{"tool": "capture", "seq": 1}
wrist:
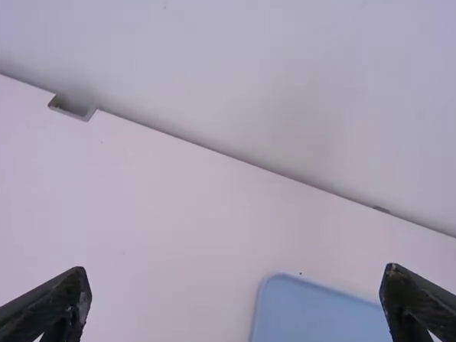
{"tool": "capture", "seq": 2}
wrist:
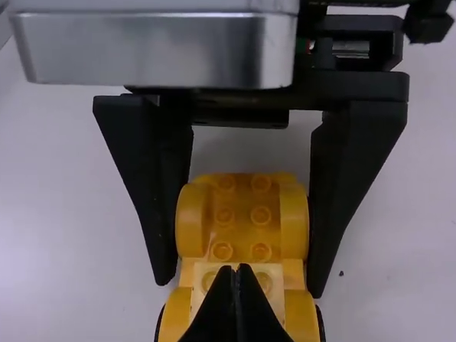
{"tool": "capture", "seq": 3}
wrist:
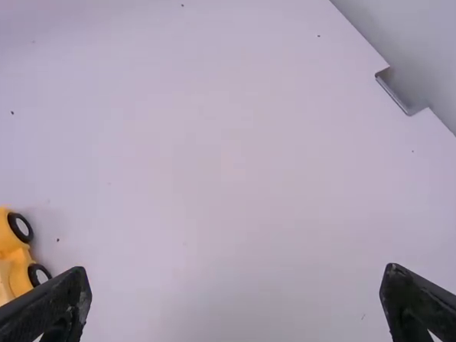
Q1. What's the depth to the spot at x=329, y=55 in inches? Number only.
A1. 14

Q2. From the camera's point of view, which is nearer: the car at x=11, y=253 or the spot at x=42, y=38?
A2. car at x=11, y=253

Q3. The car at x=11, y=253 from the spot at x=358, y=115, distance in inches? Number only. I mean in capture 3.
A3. 14

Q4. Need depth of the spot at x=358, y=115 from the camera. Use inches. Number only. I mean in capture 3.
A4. 13

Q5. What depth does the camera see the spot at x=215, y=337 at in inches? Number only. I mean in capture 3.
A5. 9

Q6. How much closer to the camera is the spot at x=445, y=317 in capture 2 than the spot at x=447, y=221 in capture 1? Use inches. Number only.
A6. 18

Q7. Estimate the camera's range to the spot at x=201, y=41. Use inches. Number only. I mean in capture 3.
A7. 14

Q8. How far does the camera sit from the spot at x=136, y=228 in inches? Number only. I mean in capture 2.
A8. 6

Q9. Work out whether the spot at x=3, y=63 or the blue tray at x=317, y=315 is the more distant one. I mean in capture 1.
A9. spot at x=3, y=63

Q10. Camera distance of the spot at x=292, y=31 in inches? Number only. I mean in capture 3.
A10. 15

